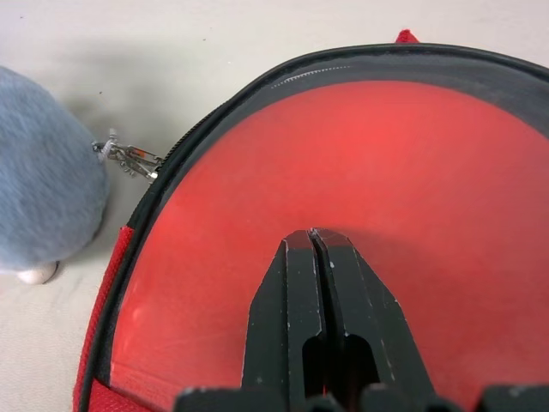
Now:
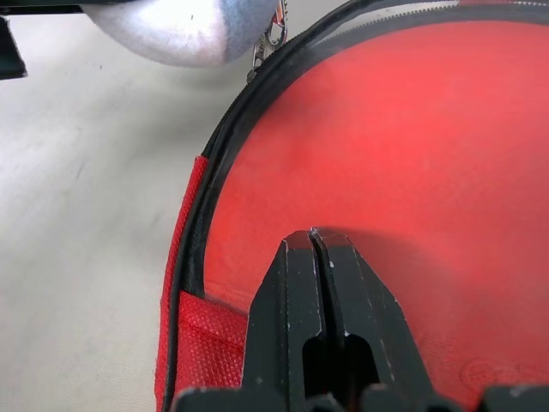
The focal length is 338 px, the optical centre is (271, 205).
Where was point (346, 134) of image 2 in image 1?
[285, 197]
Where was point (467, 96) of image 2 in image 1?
[400, 159]
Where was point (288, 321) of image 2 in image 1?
on the gripper
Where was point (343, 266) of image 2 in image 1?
on the gripper
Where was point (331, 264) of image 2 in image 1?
on the gripper
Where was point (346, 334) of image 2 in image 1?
on the gripper
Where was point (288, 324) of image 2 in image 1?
on the gripper
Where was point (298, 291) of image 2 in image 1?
on the gripper
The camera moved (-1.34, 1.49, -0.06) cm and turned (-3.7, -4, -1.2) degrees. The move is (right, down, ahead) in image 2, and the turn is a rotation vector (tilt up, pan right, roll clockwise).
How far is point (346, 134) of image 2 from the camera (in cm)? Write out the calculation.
Match in image 1: (285, 197)
Lens distortion: small
Without the rotation = (285, 197) rotated by (3.7, 4, 1.2) degrees = (309, 176)
Parallax in y = 176 − 134 = 42 px
Pixels from centre = 176 − 205 = -29 px
Depth = (focal length × move down − pixels from centre × move ahead) ÷ parallax = (338 × 1.49 − (-29) × (-0.06)) ÷ 42 = (503.62 − 1.74) ÷ 42 = 501.88 ÷ 42 = 11.9 cm
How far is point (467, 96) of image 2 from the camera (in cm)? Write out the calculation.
Match in image 1: (400, 159)
Lens distortion: small
Without the rotation = (400, 159) rotated by (3.7, 4, 1.2) degrees = (431, 138)
Parallax in y = 138 − 96 = 42 px
Pixels from centre = 138 − 205 = -67 px
Depth = (focal length × move down − pixels from centre × move ahead) ÷ parallax = (338 × 1.49 − (-67) × (-0.06)) ÷ 42 = (503.62 − 4.02) ÷ 42 = 499.6 ÷ 42 = 11.9 cm
